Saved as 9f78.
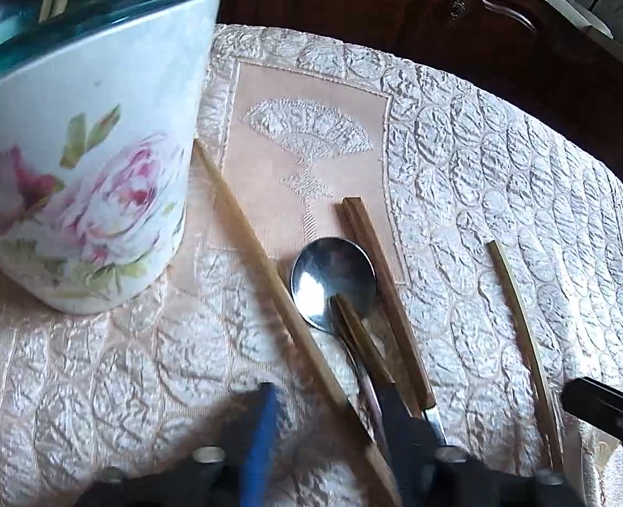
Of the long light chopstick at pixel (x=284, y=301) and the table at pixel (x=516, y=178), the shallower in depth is the long light chopstick.
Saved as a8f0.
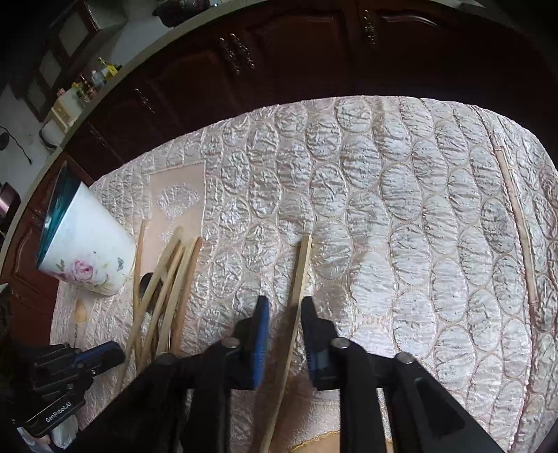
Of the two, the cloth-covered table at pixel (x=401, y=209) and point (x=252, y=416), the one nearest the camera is point (x=252, y=416).
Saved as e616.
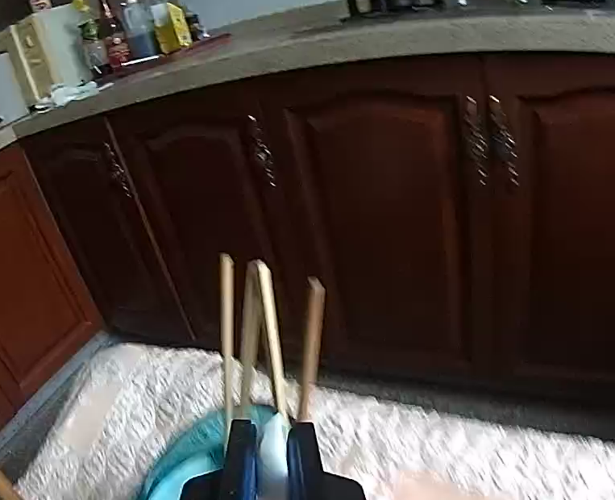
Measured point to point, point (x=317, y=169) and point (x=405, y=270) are 25.5 centimetres apart.
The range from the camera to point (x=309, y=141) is 89.4 centimetres.
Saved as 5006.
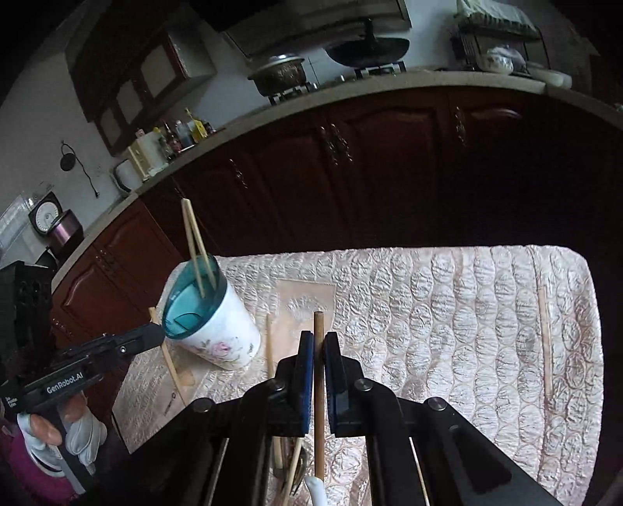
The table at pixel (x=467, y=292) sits 25.3 centimetres from the camera.
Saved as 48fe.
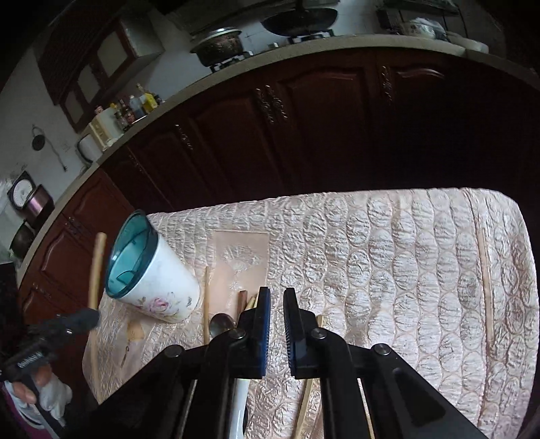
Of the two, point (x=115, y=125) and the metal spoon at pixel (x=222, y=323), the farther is point (x=115, y=125).
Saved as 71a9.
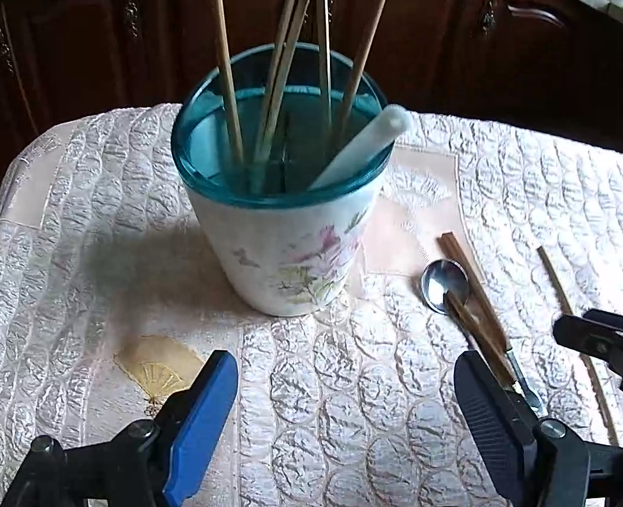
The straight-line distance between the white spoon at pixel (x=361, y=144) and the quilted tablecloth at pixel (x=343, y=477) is 17.7 centimetres.
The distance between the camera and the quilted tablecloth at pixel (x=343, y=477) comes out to 17.8 centimetres.
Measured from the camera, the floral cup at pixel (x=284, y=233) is 17.1 centimetres away.
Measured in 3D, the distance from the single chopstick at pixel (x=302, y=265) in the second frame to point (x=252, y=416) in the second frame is 11.3 centimetres.
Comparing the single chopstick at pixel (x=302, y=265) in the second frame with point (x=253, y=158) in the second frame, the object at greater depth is point (x=253, y=158) in the second frame.
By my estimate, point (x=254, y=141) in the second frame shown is 18.1 centimetres from the camera.
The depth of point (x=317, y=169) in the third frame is 91.8 centimetres.
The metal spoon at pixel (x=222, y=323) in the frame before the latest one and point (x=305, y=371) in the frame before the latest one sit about 20.4 centimetres from each other.
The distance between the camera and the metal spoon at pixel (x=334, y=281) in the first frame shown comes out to 14.8 centimetres.
